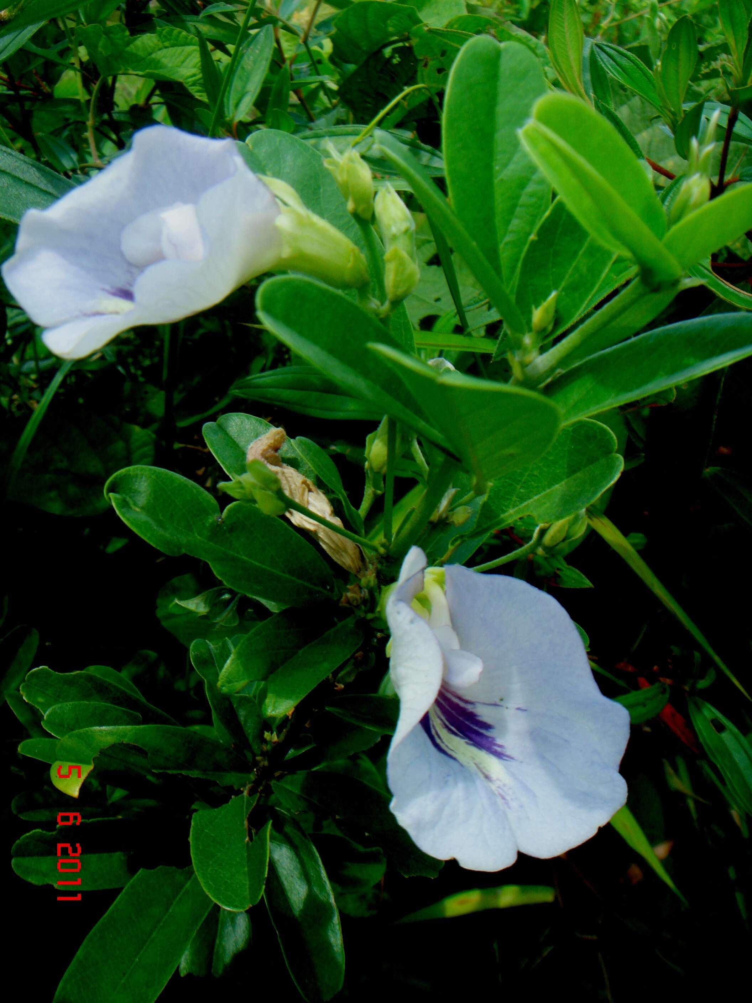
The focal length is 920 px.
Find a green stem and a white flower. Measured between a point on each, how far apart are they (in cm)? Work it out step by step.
Green stem: pixel (602, 322), depth ≈ 14.2 cm
White flower: pixel (497, 721), depth ≈ 15.5 cm
Offset in the image plane ≈ 6.6 cm
Depth offset = 15.5 - 14.2 = 1.3 cm
Total distance = √(offset in the image plane² + depth offset²) = √(6.6² + 1.3²) = 6.7 cm
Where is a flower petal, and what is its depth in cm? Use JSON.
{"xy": [541, 710], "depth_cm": 15.1}
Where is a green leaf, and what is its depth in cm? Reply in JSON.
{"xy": [493, 149], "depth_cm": 14.8}
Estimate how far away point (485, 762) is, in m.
0.15
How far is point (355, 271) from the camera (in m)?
0.15
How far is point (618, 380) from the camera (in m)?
0.14
